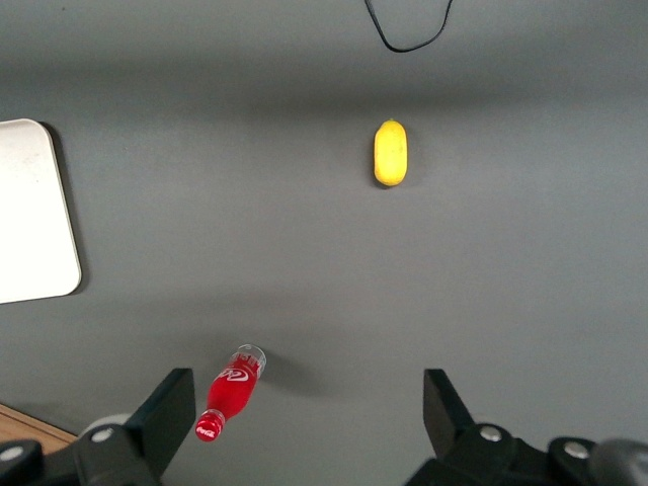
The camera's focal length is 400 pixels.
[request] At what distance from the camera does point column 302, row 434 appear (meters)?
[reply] Roughly 0.626 m from the viewpoint.
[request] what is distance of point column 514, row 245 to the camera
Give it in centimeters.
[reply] The depth is 56.8 cm.
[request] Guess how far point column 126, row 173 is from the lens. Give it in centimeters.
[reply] Looks like 57.3 cm.
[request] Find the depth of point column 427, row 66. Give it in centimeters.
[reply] It's roughly 53.6 cm from the lens.
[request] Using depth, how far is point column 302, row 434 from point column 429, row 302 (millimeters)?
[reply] It comes to 286 mm.
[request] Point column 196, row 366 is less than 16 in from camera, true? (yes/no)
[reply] no
